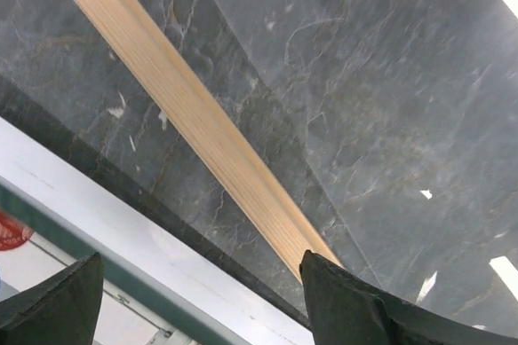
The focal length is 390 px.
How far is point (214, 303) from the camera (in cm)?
20.9
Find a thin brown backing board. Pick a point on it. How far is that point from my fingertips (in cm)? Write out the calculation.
Where the fingertips would meet: at (202, 262), depth ≈ 14.9 cm
Thin brown backing board: at (124, 24), depth ≈ 17.8 cm
Forward = object depth - fingertip depth = 17.8 - 14.9 = 2.9 cm
Right of the fingertips ≈ -3.7 cm
Down from the fingertips ≈ -10.7 cm
Distance = √(forward² + right² + down²) = √(2.9² + (-3.7)² + (-10.7)²) = 11.7 cm
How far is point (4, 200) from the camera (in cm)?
19.6
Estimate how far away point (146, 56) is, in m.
0.182
